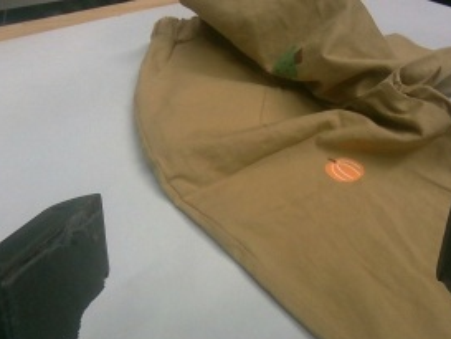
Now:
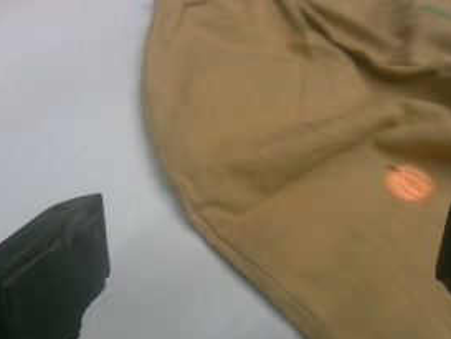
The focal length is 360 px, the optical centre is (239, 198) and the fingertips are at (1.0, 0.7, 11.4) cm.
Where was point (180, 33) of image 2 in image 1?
[168, 63]
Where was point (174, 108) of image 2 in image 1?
[157, 111]
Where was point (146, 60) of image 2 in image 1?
[139, 81]
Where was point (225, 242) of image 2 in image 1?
[188, 204]
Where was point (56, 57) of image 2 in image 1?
[68, 80]
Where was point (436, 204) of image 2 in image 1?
[364, 184]
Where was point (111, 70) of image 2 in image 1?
[111, 89]
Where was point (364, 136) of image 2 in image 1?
[307, 134]
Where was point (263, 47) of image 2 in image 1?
[232, 73]
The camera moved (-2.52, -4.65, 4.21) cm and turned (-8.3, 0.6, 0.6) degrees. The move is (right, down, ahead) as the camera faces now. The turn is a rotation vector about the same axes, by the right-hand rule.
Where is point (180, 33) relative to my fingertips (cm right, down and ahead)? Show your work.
Match in image 1: (168, 63)
Lens distortion: small
Corrected for the turn = (168, 63) rotated by (8.3, -0.6, -0.6) degrees = (157, 0)
Disparity in y = 0 - 33 = -33 px
Pixels from centre = 0 - 198 = -198 px
Depth = (focal length * move down - pixels from centre * move ahead) / disparity = (360 * (-4.65) - (-198) * 4.21) / (-33) = (-1674 - (-833.58)) / (-33) = -840.42 / (-33) = 25.5 cm
Right of the camera = (x - centre x) * depth / focal length = (180 - 239) * 25.5 / 360 = -4.2 cm
Down from the camera = (y - centre y) * depth / focal length = (33 - 198) * 25.5 / 360 = -11.7 cm
Offset = (right, down, depth) - fingertips = (-4.2, -11.7, 25.5) - (1.0, 0.7, 11.4) = (-5.2, -12.4, 14.1) cm
Is that point where the fingertips would close? no
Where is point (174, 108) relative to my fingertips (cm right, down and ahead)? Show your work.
Match in image 1: (157, 111)
Lens distortion: small
Corrected for the turn = (157, 111) rotated by (8.3, -0.6, -0.6) degrees = (148, 54)
Disparity in y = 54 - 108 = -54 px
Pixels from centre = 54 - 198 = -144 px
Depth = (focal length * move down - pixels from centre * move ahead) / disparity = (360 * (-4.65) - (-144) * 4.21) / (-54) = (-1674 - (-606.24)) / (-54) = -1067.76 / (-54) = 19.8 cm
Right of the camera = (x - centre x) * depth / focal length = (174 - 239) * 19.8 / 360 = -3.6 cm
Down from the camera = (y - centre y) * depth / focal length = (108 - 198) * 19.8 / 360 = -5.0 cm
Offset = (right, down, depth) - fingertips = (-3.6, -5.0, 19.8) - (1.0, 0.7, 11.4) = (-4.6, -5.7, 8.4) cm
Is that point where the fingertips would close? no
